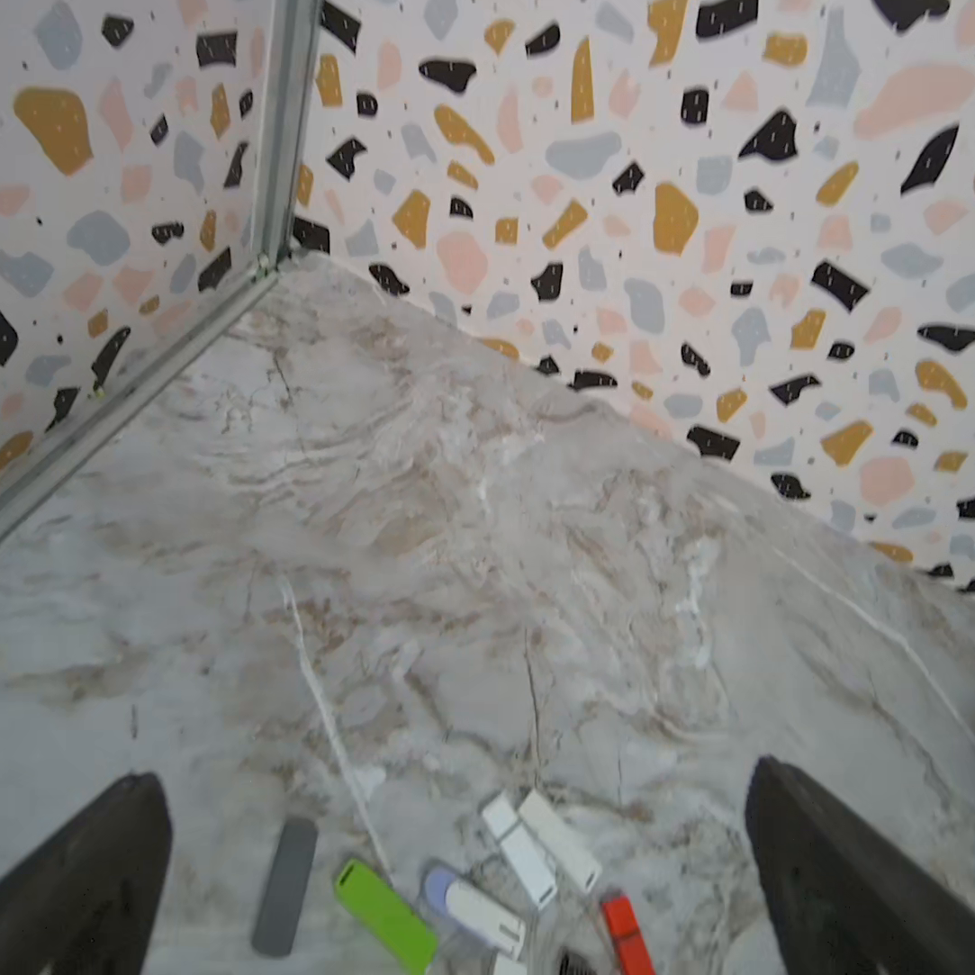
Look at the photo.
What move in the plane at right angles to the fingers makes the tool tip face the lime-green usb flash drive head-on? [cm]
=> 4.2 centimetres to the left, 23.6 centimetres down
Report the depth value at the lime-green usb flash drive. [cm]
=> about 30.3 centimetres
